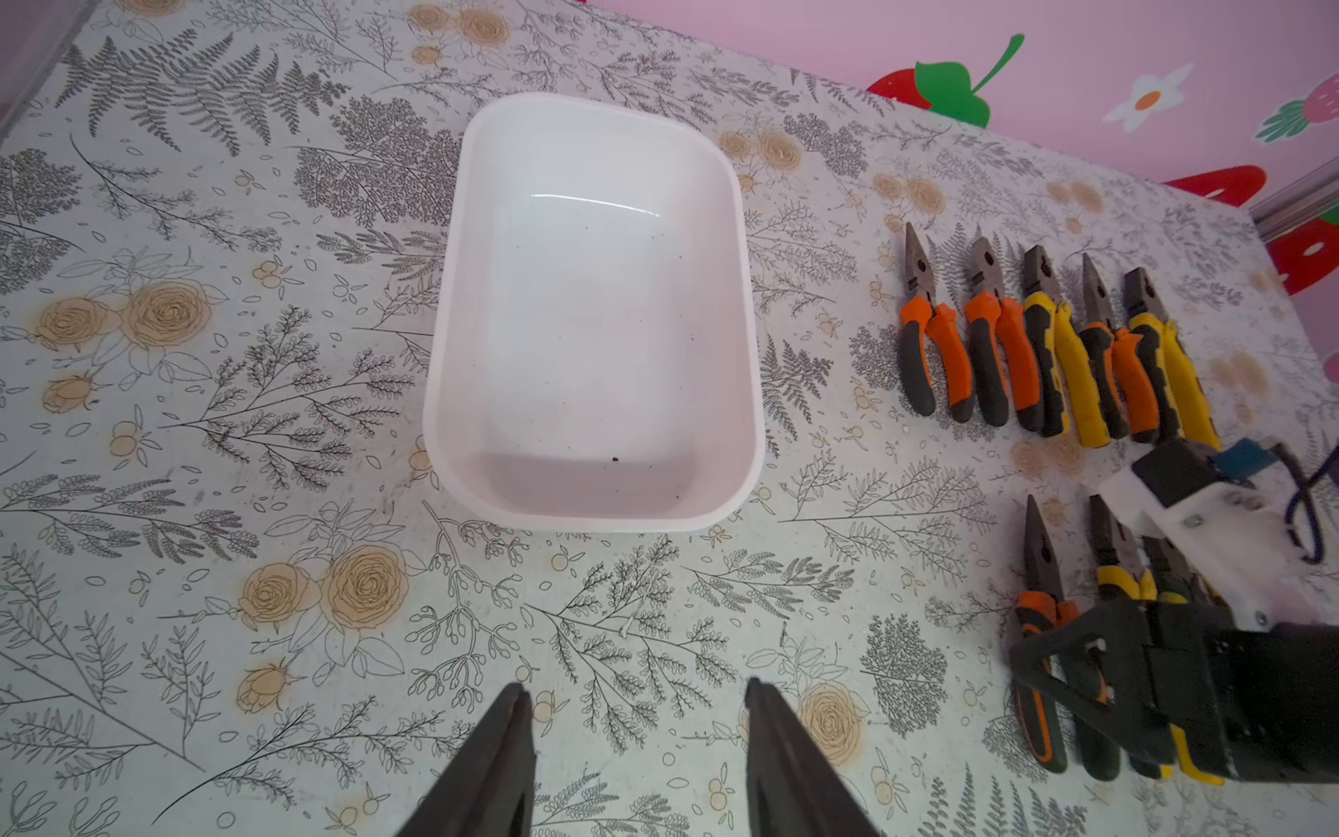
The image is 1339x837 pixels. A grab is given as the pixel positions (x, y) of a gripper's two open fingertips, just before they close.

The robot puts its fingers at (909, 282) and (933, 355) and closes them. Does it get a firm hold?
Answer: No

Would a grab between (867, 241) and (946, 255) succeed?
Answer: No

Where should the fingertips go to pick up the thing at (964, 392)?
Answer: [[879, 322], [965, 336]]

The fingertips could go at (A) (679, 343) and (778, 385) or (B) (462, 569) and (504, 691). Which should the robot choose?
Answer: A

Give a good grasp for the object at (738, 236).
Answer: [[409, 338], [508, 324]]

